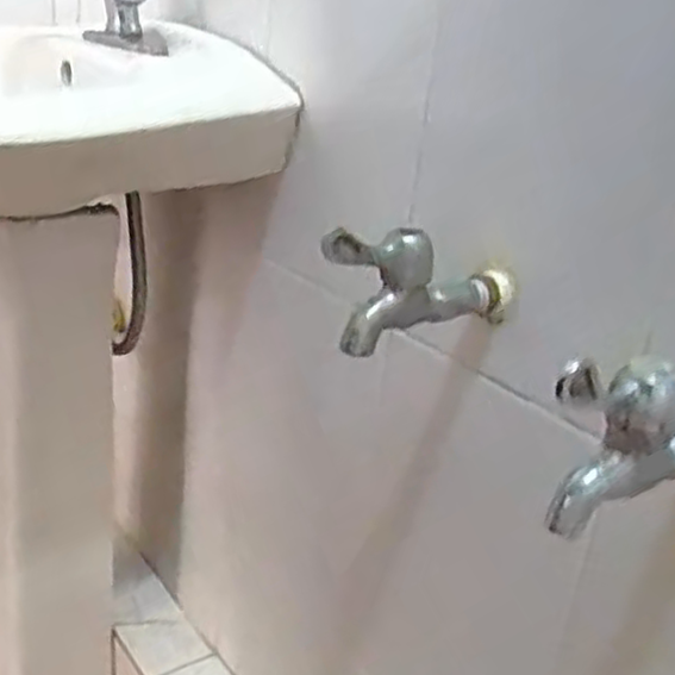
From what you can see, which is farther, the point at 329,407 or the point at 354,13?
the point at 329,407

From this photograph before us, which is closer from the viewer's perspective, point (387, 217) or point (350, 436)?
point (387, 217)

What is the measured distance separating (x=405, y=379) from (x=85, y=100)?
1.407 feet

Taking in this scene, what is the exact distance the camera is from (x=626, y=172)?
0.450 m

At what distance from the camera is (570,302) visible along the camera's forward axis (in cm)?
50.4

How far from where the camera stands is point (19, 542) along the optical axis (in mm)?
868

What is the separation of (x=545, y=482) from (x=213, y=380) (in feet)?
1.340

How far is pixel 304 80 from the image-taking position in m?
0.687

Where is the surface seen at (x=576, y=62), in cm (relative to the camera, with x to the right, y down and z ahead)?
(13.7, -15.7, 50.8)

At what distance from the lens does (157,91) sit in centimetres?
79.9

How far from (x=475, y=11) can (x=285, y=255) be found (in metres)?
0.255

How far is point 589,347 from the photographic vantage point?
1.616 ft

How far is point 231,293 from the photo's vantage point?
0.824 metres

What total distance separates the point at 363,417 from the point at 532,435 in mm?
176

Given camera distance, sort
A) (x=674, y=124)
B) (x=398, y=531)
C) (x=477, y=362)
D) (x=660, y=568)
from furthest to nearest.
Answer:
(x=398, y=531), (x=477, y=362), (x=660, y=568), (x=674, y=124)

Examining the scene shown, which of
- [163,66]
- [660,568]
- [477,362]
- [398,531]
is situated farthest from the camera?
[163,66]

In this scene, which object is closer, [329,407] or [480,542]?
[480,542]

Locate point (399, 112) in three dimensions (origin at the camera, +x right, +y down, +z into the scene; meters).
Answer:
(0.043, -0.156, 0.614)

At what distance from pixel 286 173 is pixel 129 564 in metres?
0.576

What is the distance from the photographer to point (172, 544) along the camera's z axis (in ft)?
3.331

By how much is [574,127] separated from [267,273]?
0.337m

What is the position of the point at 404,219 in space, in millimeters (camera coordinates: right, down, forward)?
(47, -84, 626)

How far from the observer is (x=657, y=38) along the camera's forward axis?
44.7cm
